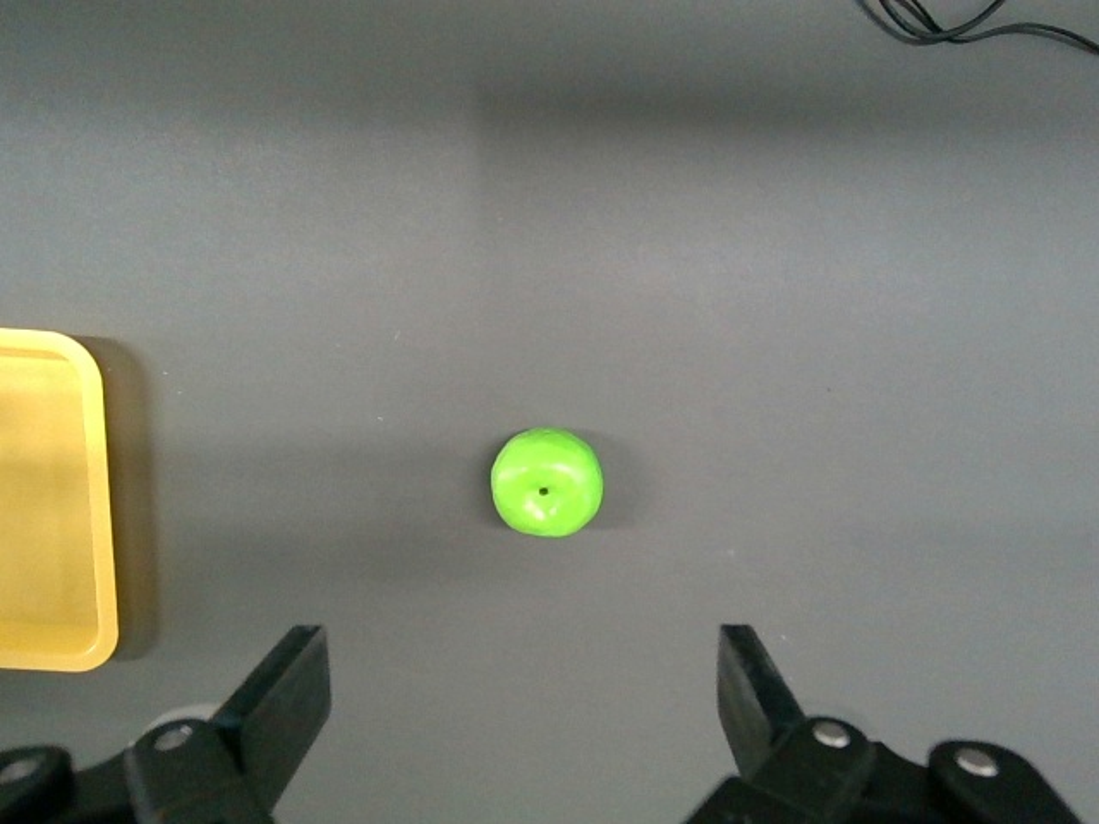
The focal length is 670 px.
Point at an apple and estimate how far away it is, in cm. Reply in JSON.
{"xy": [545, 481], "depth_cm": 44.8}
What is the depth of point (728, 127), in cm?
46.8
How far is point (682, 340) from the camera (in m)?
0.50
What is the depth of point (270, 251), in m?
0.48
